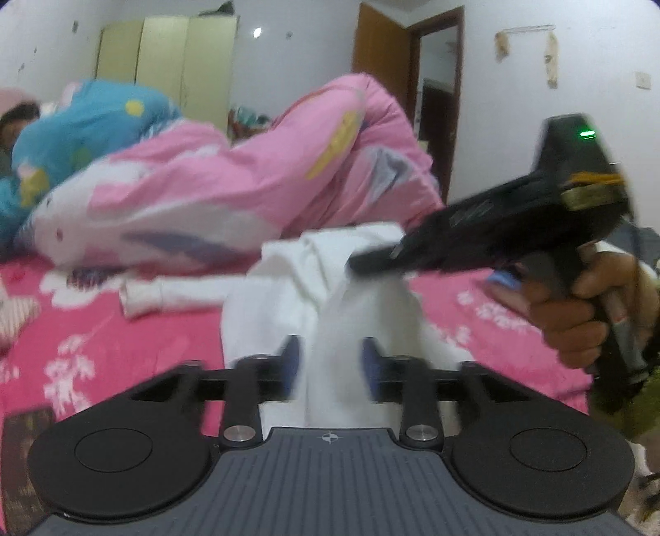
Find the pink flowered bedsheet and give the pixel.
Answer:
(83, 342)

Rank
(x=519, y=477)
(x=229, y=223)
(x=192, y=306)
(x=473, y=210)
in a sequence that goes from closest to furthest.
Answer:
(x=519, y=477)
(x=473, y=210)
(x=192, y=306)
(x=229, y=223)

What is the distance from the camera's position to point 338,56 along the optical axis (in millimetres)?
2131

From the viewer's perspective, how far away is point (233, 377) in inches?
3.39

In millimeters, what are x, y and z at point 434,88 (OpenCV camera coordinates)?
(793, -1507, 2080)

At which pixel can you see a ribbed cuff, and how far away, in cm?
[142, 298], 36.1 cm

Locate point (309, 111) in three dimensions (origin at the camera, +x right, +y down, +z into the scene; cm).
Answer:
(-5.6, -33.9, 57.8)

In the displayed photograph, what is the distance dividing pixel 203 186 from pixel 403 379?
463mm

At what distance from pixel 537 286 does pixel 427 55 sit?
2.760 metres

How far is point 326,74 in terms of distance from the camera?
217.4cm

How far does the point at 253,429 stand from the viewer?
0.063 metres

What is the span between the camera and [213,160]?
0.492 m

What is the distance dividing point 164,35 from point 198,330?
83.37 inches

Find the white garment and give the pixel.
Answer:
(313, 284)

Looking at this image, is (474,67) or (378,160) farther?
(474,67)

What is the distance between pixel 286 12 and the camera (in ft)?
5.897

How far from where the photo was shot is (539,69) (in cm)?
113.1

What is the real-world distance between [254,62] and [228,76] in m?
0.391

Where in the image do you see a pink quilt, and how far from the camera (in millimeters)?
[231,193], 460 millimeters

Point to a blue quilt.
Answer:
(83,128)

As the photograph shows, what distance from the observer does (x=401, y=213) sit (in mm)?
721

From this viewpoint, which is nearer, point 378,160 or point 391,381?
point 391,381
